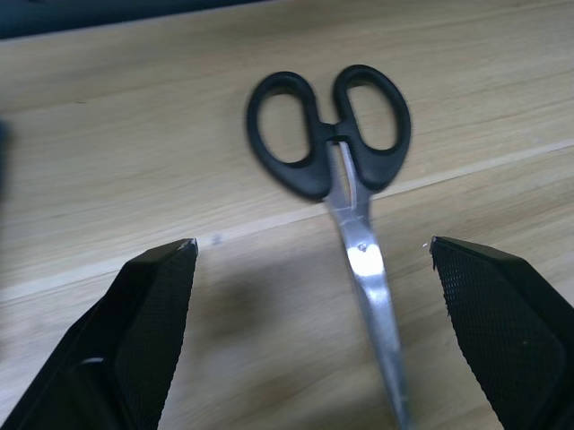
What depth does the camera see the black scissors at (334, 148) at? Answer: Roughly 0.146m
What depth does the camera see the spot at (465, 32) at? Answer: Roughly 0.172m
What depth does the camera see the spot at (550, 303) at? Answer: Roughly 0.065m
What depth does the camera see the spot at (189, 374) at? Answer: Roughly 0.117m
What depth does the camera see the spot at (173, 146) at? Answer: Roughly 0.138m
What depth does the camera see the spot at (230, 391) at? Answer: Roughly 0.117m
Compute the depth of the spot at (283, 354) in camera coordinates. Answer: Roughly 0.122m
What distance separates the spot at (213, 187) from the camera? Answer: Roughly 0.136m
